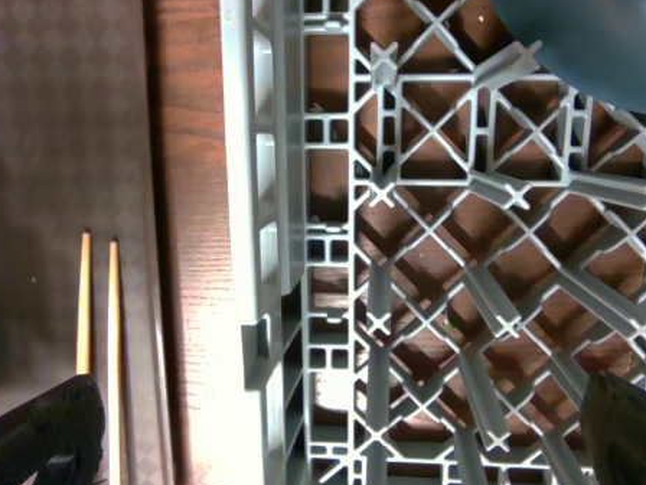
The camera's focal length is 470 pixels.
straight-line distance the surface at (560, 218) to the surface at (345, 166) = 12.8cm
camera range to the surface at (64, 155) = 29.4cm
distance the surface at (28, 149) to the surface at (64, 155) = 2.4cm
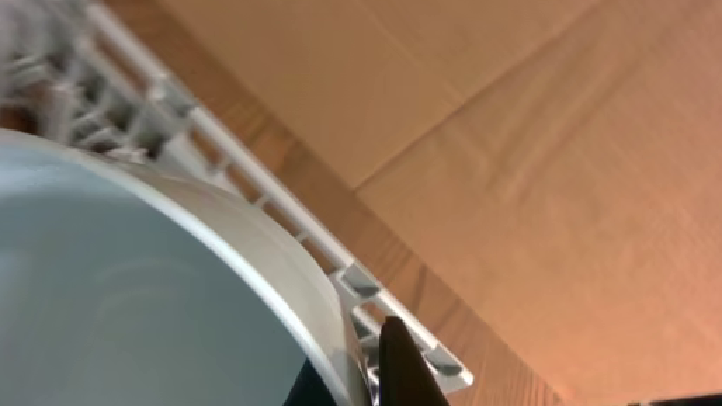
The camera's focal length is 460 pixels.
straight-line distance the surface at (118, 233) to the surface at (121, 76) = 27.1cm
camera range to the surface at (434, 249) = 50.9cm
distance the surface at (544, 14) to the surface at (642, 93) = 9.0cm
